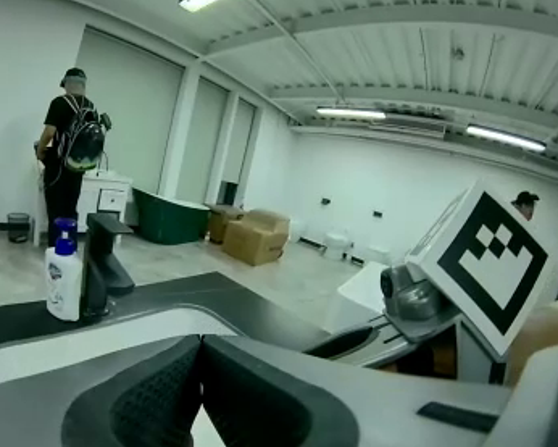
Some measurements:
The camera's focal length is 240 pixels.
What distance separates the point at (329,176) from the person at (68,154) (cm)?
=> ~489 centimetres
What distance separates the point at (386,192) from the point at (376,208) (cm)?
=> ~37 centimetres
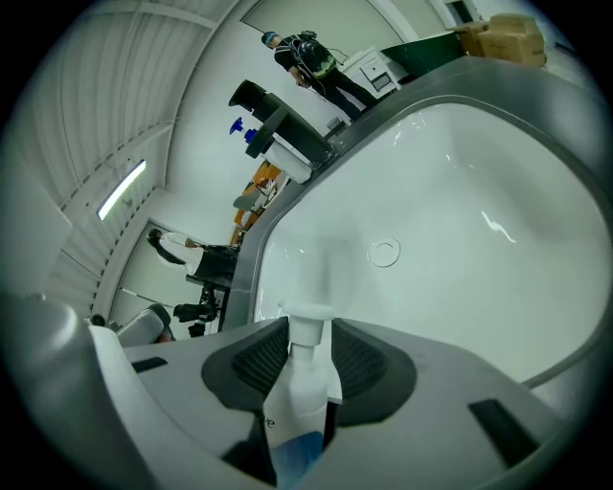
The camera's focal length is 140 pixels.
What distance separates the point at (202,138) from the point at (340,139) (cm)?
=> ~343 centimetres
What distance separates the point at (187,322) from the point at (204,241) (cm)?
=> ~215 centimetres
